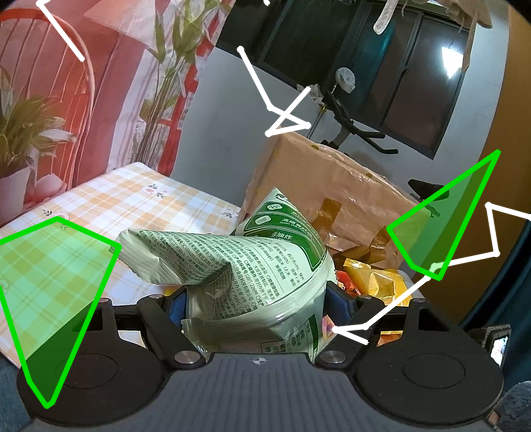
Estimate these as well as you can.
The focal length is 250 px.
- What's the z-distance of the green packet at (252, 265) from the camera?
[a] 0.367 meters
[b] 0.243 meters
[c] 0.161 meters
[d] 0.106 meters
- [d]
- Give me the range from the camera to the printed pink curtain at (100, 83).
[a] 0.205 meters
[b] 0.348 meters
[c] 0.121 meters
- [b]
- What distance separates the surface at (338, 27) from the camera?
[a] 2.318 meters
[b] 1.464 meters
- [b]
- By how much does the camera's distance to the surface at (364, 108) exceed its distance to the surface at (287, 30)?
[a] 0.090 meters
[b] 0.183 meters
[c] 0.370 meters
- [c]
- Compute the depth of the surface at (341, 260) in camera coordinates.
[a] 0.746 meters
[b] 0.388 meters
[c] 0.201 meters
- [b]
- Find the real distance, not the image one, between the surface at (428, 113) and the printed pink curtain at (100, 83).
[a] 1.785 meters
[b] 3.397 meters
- [a]
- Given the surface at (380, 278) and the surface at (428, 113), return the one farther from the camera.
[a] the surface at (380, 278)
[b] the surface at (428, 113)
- [b]
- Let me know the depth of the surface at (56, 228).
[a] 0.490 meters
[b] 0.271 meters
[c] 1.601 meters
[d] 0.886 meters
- [b]
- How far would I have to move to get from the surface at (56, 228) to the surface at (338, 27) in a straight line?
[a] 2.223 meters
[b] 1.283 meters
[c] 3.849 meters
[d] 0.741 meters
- [a]
